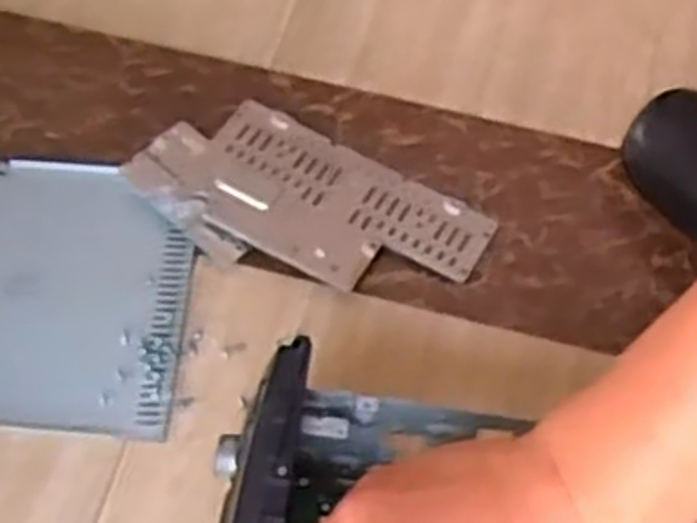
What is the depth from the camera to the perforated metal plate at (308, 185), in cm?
65.6
